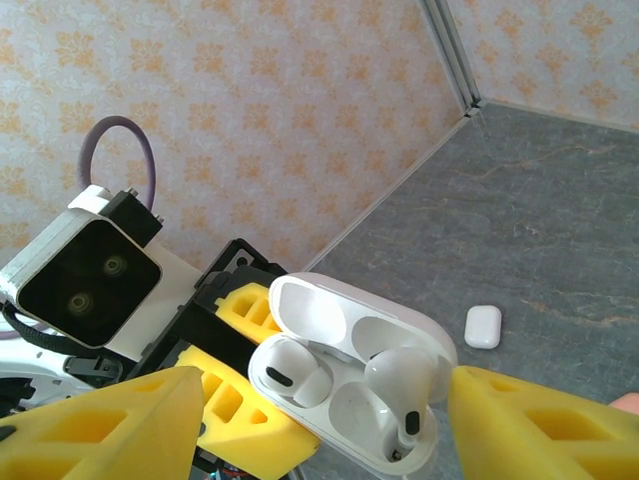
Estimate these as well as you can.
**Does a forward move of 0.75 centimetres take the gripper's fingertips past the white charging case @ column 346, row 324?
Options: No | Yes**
No

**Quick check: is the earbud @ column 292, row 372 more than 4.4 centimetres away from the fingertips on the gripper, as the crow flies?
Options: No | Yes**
No

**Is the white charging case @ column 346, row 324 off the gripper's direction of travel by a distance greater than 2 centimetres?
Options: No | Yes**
No

